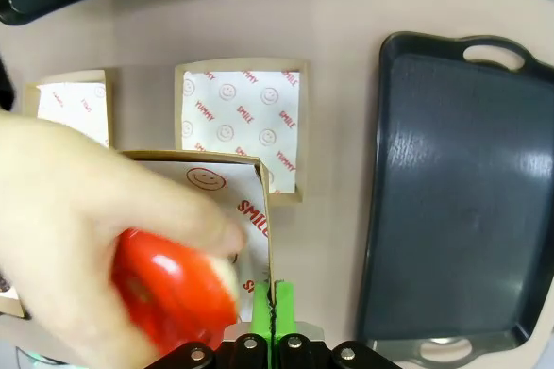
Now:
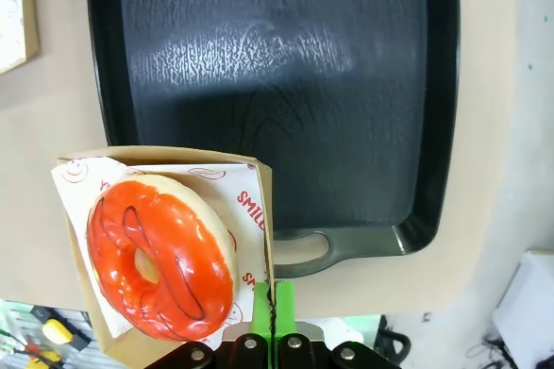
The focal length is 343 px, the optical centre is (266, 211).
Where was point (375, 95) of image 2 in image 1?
[516, 255]
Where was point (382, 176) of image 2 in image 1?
[508, 302]
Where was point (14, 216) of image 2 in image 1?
hidden
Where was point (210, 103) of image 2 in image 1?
[430, 257]
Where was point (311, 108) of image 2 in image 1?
[484, 263]
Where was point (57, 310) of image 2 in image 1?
out of view
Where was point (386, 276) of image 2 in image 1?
[491, 363]
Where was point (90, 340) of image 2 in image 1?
out of view
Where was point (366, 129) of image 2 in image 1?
[507, 275]
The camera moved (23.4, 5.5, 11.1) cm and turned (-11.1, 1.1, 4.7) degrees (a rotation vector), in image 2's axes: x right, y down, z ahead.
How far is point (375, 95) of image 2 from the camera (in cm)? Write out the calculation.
Same point in image 1: (516, 255)
Lens distortion: too large to triangulate
Depth ~ 26.2 cm
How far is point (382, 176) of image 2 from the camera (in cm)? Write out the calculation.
Same point in image 1: (508, 302)
Lens distortion: too large to triangulate
Depth ~ 29.7 cm
